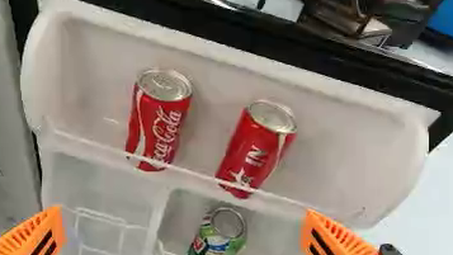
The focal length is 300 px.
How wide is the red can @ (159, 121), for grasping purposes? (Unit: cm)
5.2 centimetres.
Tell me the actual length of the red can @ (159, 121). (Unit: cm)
10.8 centimetres.
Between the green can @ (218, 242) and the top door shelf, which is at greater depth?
The green can.
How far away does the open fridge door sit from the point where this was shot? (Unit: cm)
27.9 centimetres.
